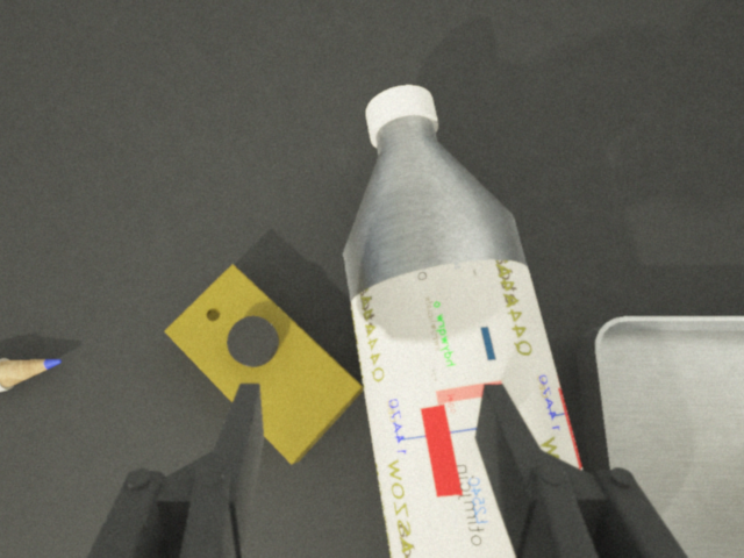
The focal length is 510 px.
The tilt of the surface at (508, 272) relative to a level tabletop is 37 deg.
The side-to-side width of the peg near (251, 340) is 21 millimeters.
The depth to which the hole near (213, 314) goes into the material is 3 millimeters.
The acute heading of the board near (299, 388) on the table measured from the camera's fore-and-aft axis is 43 deg.
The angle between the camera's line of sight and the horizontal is 73 deg.
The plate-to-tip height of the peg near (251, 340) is 6 millimeters.
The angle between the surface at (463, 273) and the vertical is 82 deg.
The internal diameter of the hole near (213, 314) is 6 millimeters.
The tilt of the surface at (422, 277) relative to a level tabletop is 14 deg.
